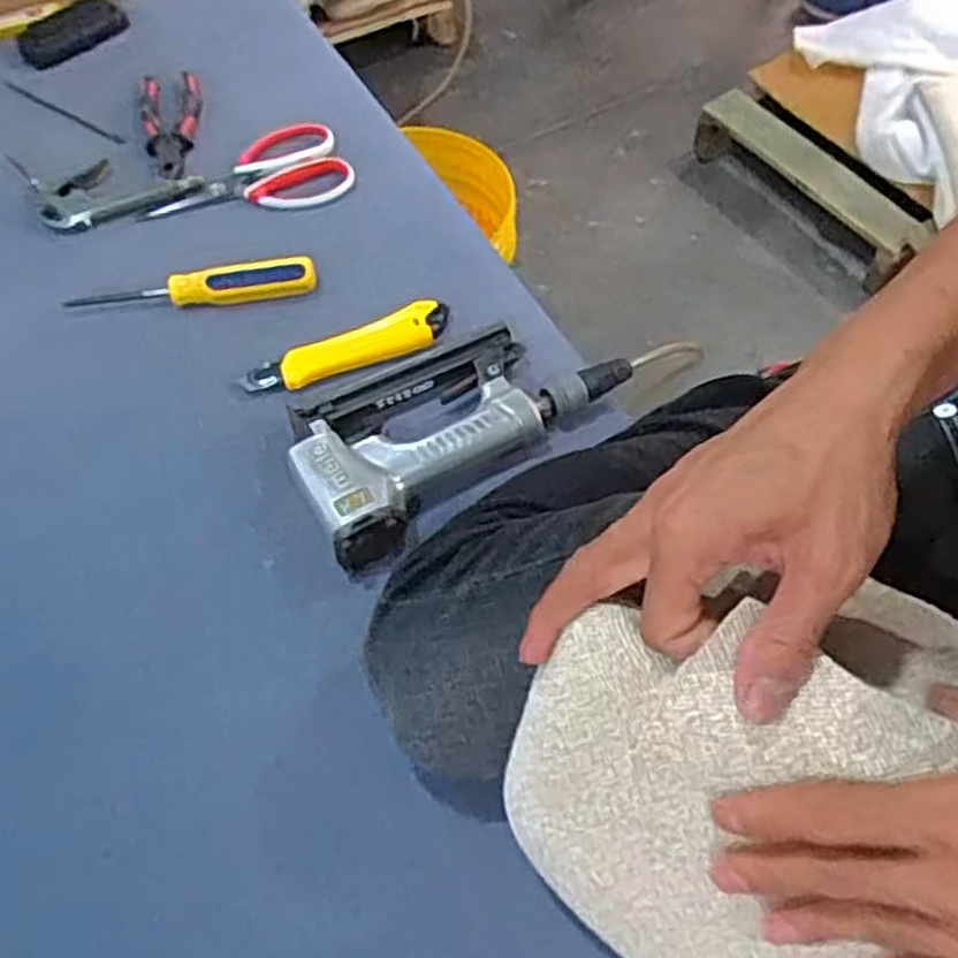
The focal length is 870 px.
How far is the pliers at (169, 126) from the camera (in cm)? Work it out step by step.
Edges: (156, 76), (168, 179)
Physical size across the view: about 9.7 cm
Apparent size = sqrt((168 - 156)^2 + (179 - 76)^2) = 104 px
Depth = focal length * physical size / apparent size = 870 * 9.7 / 104 = 81.1 cm
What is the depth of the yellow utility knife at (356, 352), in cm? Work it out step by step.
Edges: (246, 392), (448, 313)
Physical size across the view: about 16.6 cm
Apparent size = sqrt((448 - 246)^2 + (392 - 313)^2) = 217 px
Depth = focal length * physical size / apparent size = 870 * 16.6 / 217 = 66.6 cm
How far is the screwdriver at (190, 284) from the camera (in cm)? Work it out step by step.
Edges: (64, 307), (317, 273)
Physical size across the view: about 20.5 cm
Apparent size = sqrt((317 - 64)^2 + (307 - 273)^2) = 255 px
Depth = focal length * physical size / apparent size = 870 * 20.5 / 255 = 69.9 cm
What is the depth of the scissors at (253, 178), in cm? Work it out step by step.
Edges: (158, 206), (347, 193)
Physical size across the view: about 16.9 cm
Apparent size = sqrt((347 - 158)^2 + (206 - 193)^2) = 189 px
Depth = focal length * physical size / apparent size = 870 * 16.9 / 189 = 77.8 cm
